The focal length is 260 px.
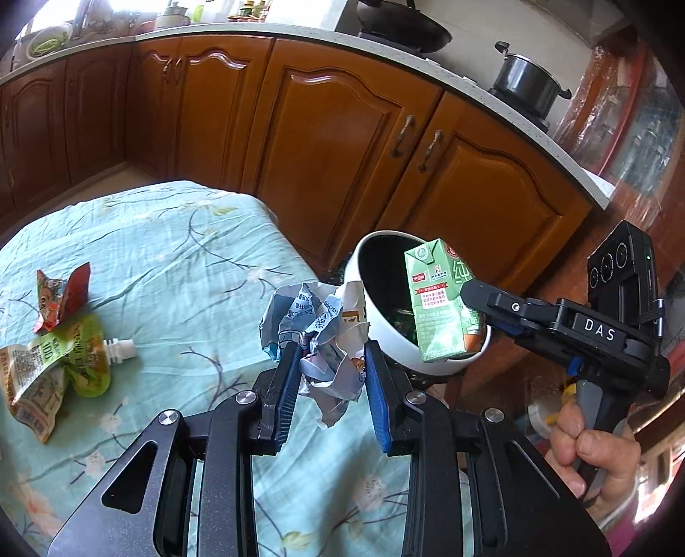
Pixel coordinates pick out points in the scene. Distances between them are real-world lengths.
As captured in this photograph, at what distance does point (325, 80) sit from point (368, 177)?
0.910 feet

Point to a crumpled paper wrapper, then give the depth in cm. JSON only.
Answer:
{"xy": [319, 339], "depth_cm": 10.7}

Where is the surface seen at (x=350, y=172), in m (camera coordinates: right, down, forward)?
(0.052, -0.279, 0.637)

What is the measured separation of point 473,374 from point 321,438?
0.758m

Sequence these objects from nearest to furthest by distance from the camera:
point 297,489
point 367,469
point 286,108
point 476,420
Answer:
point 476,420
point 297,489
point 367,469
point 286,108

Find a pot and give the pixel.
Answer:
(527, 82)

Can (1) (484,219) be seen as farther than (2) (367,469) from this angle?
Yes

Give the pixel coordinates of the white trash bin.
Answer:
(385, 343)

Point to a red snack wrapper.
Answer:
(60, 296)

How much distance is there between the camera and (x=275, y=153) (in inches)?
27.21

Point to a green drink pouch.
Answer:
(56,364)

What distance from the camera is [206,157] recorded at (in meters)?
0.803

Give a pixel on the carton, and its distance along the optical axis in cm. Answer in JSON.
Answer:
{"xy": [441, 300], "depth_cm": 17.2}

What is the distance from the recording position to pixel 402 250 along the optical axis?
37.4 centimetres

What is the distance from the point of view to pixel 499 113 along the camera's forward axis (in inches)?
14.74

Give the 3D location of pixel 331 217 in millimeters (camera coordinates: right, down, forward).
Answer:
(5, -183, 739)

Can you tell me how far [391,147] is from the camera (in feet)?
1.806

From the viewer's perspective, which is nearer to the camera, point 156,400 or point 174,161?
point 156,400

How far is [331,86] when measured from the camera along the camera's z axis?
0.514 meters

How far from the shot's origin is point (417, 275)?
18.7 centimetres

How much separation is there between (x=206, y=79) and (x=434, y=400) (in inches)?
38.90

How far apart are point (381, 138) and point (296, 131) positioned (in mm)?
234

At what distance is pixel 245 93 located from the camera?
60.2cm
